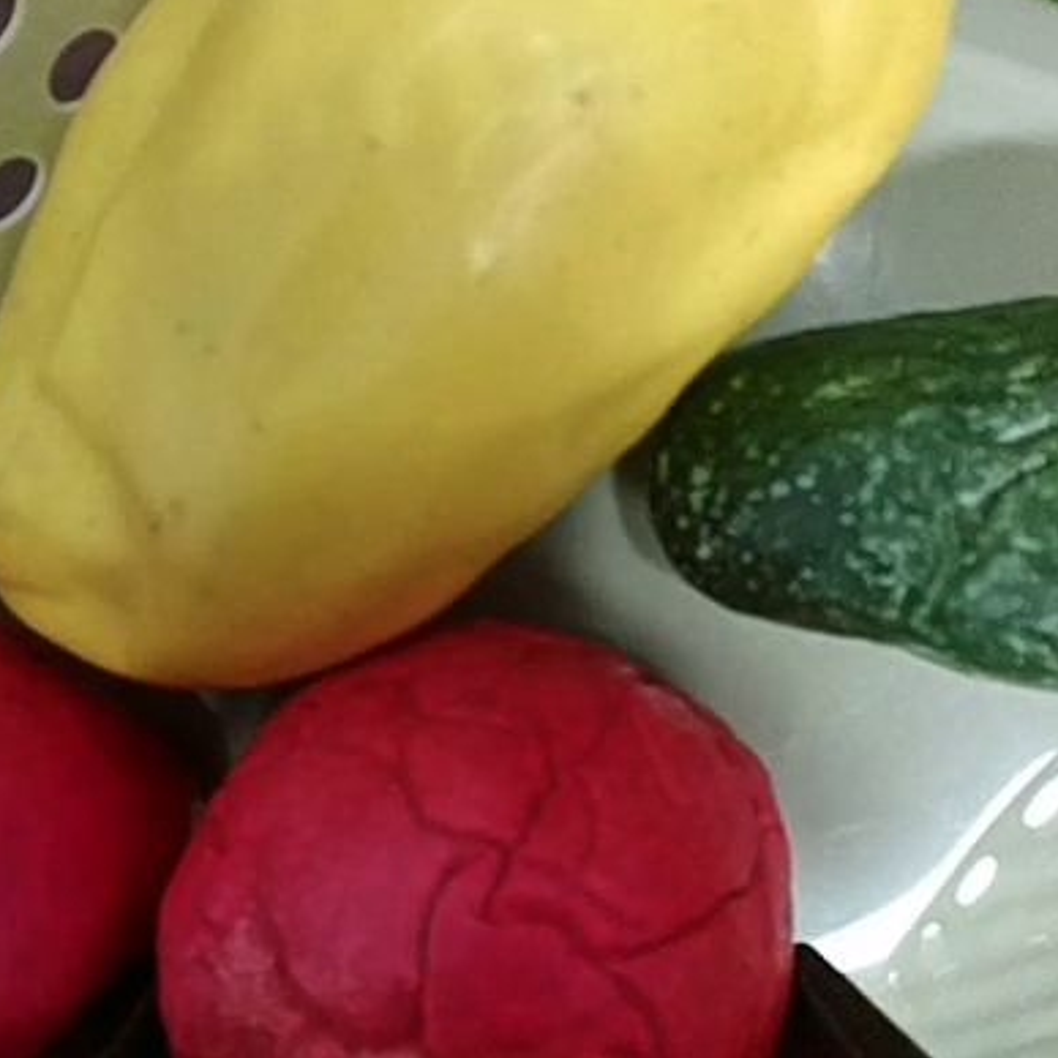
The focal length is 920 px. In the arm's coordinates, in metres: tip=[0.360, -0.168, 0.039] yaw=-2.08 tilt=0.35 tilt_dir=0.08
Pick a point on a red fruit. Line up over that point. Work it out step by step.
Red fruit: pixel (481, 890)
Going straight down, the gripper lands at: (526, 879)
Offset right in the image ≈ 0.005 m, ignoring height (the point only appears left of the landing spot because of the viewpoint)
Offset up in the image ≈ 0.029 m
Image right, in the arm's axes = (cos(yaw), sin(yaw)) = (cos(-2.08), sin(-2.08)) = (-0.487, -0.873)
Image up, in the arm's axes = (-sin(yaw), cos(yaw)) = (0.873, -0.487)
Move = offset right × image right + offset up × image up = 0.005 × (-0.487, -0.873) + 0.029 × (0.873, -0.487) = (0.023, -0.018) m
Target = tip + move = (0.360, -0.168) + (0.023, -0.018) = (0.383, -0.186) m
Length of the move = √(0.023² + (-0.018)²) = 0.029 m
Already lined up (within 0.02 m)? 0.029 ≥ 0.02, so no
